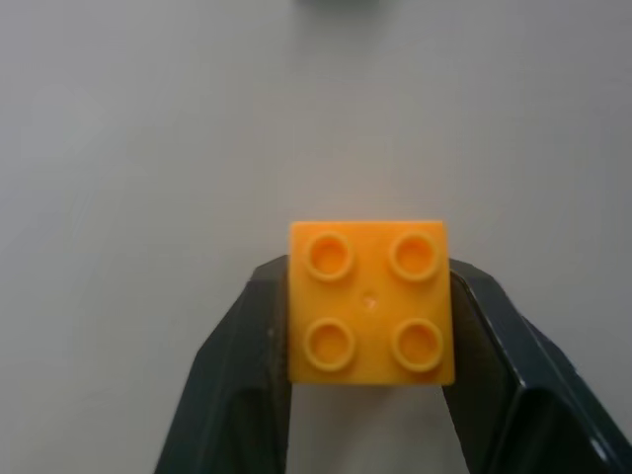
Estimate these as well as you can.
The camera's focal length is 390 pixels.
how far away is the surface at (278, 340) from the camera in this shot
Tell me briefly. Seen from the camera, the surface at (278, 340) lies at a depth of 71 mm.
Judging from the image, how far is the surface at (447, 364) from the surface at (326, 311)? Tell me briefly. Taking depth into account, the surface at (447, 364) and the surface at (326, 311) are 26 mm apart.
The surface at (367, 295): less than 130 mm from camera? Yep
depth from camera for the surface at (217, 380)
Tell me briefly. The estimated depth of the surface at (217, 380) from the camera is 62 mm.
